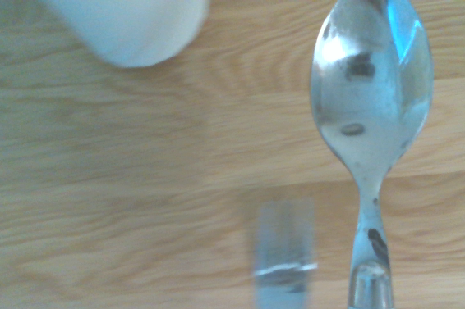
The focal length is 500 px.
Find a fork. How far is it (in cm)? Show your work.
Position in the image: (285, 238)
Endpoints: (255, 296), (306, 296)
Size in pixels = 306 - 255 = 51 px
True size ≈ 2.5 cm
Distance from the camera = focal length × true size / size in pixels = 500 × 2.5 / 51 = 24.5 cm
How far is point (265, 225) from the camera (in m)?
0.261
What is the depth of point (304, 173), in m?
0.264
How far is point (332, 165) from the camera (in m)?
0.265
